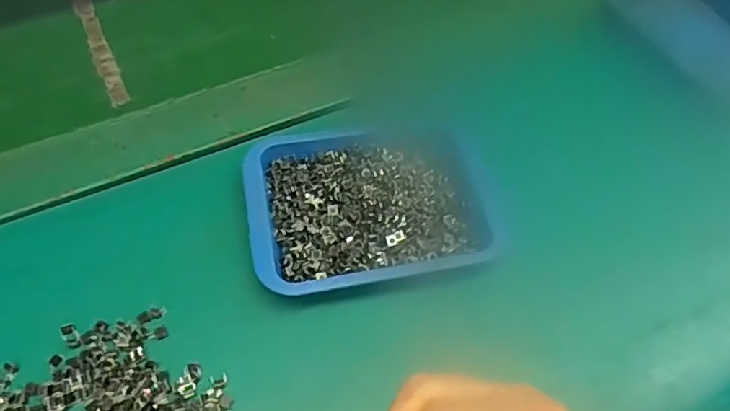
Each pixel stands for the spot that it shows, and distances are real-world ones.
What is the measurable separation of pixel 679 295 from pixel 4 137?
474 mm

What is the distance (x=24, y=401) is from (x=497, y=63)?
403 mm

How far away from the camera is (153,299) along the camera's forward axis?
0.34 metres

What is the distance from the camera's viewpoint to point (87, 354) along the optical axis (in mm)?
316

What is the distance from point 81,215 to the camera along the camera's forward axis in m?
0.37

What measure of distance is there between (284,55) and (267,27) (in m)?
0.04

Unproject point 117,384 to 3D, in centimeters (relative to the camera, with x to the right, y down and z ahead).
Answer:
(-13.5, 9.8, 30.7)

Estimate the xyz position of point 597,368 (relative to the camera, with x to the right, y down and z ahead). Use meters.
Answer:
(0.138, 0.097, 0.335)

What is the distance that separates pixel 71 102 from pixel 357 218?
0.802 ft

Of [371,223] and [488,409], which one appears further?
[371,223]

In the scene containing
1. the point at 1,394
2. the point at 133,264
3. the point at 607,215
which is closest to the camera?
the point at 1,394

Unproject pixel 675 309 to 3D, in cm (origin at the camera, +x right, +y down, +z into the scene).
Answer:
(19.7, 6.6, 35.6)

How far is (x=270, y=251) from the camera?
339 millimetres

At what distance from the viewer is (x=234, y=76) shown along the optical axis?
452 mm

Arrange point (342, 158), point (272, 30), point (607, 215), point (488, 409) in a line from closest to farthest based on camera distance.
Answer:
point (488, 409)
point (342, 158)
point (607, 215)
point (272, 30)

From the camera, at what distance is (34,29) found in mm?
466

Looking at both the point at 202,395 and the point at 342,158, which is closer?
the point at 202,395

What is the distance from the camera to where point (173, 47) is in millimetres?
465

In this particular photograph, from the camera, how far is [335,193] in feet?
1.20

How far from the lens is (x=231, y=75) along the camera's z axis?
45.2cm

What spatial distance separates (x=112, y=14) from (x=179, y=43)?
68 millimetres

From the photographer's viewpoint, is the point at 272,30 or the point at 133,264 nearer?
the point at 133,264

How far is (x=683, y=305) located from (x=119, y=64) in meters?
0.45
